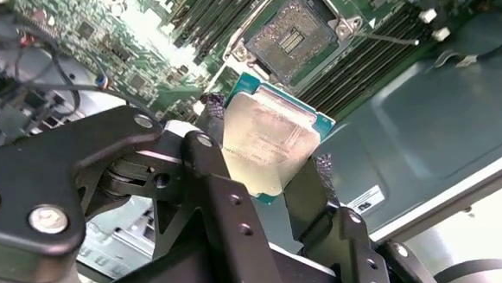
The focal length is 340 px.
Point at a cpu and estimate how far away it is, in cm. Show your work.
Pixel: (269, 134)
Endpoints: (224, 118), (303, 163)
Apparent size = sqrt((303 - 224)^2 + (163 - 118)^2) = 91 px
Physical size ≈ 4.1 cm
Distance = focal length * physical size / apparent size = 340 * 4.1 / 91 = 15.3 cm
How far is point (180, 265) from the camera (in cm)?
7.0
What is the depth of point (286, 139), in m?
0.145
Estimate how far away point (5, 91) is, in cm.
25.1
